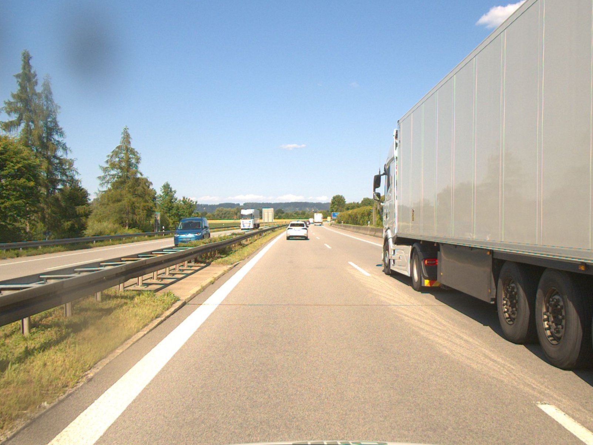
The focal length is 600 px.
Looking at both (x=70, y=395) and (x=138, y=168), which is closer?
(x=70, y=395)

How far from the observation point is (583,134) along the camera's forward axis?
5.67 meters

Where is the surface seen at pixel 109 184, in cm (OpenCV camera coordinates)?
(-2148, -412, 6903)

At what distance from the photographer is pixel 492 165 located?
8283 mm

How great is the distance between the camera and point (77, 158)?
158 ft

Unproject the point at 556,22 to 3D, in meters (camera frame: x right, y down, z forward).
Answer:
(2.75, -2.02, 6.28)

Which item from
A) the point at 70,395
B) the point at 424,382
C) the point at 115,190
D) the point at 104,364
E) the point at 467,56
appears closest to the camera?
the point at 70,395

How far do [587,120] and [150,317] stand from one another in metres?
6.17

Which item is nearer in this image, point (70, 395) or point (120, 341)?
point (70, 395)

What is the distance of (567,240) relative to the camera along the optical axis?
19.6ft

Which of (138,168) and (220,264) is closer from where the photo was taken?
(220,264)

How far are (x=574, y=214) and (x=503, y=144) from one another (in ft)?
6.82

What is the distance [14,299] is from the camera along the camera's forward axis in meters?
6.10

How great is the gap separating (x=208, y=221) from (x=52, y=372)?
3596cm

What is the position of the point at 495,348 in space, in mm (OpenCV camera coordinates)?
(2390, 1437, 7139)

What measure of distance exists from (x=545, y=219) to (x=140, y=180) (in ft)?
216

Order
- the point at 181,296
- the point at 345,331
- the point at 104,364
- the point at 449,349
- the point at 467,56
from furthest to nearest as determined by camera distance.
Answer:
1. the point at 181,296
2. the point at 467,56
3. the point at 345,331
4. the point at 449,349
5. the point at 104,364

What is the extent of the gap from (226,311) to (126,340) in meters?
2.71

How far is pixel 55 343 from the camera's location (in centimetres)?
693

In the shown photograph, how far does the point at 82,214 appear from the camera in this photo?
5287cm

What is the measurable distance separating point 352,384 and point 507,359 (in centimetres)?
212

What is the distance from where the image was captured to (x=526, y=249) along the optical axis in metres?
7.07

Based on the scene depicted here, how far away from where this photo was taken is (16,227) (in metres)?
38.0
